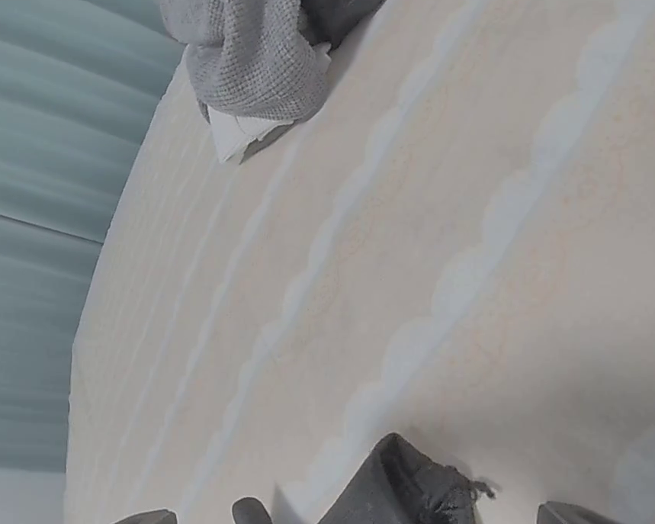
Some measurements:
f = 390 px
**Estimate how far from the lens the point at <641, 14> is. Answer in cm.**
Roughly 9.3 cm.

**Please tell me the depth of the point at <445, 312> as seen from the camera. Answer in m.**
Roughly 0.122 m.

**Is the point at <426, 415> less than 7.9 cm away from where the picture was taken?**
No.

